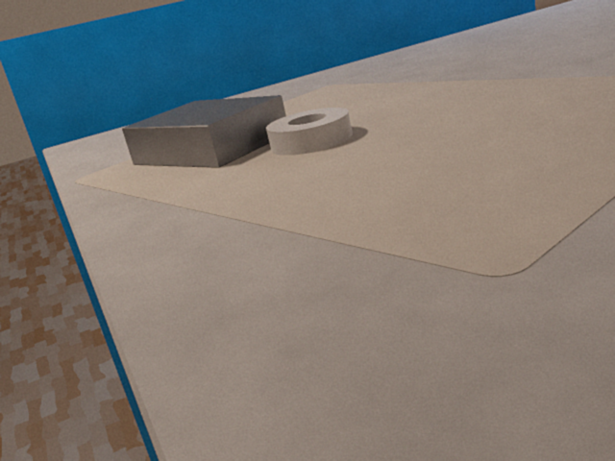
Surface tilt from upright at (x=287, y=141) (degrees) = 0
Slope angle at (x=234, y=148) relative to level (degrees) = 90
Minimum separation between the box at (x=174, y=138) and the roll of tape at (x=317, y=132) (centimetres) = 0.9
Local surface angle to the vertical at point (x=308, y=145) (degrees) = 0
